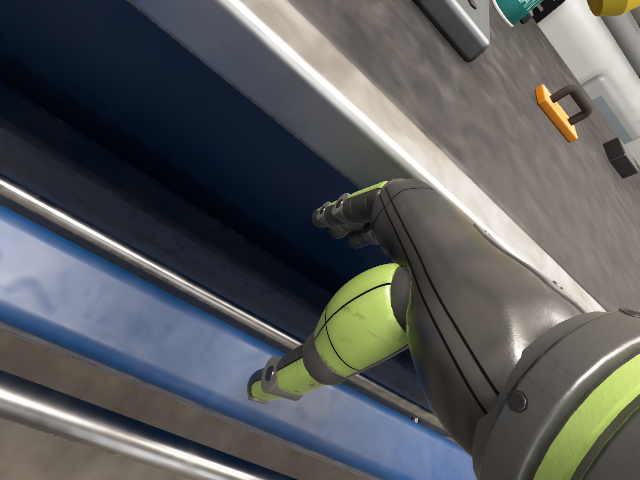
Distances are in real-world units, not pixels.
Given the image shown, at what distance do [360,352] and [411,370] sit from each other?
66.9cm

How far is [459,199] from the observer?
0.756 ft

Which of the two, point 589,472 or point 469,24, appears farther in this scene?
point 469,24

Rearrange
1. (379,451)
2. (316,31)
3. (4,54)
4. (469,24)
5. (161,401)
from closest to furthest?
(316,31) → (379,451) → (469,24) → (4,54) → (161,401)

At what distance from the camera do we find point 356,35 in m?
0.230

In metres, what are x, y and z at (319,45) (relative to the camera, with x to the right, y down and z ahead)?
(0.000, -0.126, 0.197)

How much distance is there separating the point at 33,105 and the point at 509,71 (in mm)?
716

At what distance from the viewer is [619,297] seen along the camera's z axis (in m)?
0.373

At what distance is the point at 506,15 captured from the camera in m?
0.580

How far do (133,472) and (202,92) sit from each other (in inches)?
33.67

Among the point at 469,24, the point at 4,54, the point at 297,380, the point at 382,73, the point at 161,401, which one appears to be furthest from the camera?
the point at 161,401

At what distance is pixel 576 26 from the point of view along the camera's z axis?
1.833 metres

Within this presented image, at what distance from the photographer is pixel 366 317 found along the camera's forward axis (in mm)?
98

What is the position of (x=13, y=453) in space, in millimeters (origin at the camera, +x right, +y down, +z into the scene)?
(-631, 440, 629)

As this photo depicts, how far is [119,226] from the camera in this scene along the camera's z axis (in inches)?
22.32

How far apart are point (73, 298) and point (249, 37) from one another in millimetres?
194

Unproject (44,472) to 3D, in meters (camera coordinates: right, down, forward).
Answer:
(-0.580, 0.490, 0.643)

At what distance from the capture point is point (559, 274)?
0.290 metres

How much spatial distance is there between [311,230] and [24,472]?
775mm

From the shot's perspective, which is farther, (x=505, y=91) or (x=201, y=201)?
(x=201, y=201)

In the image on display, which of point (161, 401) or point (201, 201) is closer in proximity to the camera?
point (201, 201)

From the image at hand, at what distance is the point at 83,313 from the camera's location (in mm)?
194

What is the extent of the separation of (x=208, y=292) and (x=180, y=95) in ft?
1.128
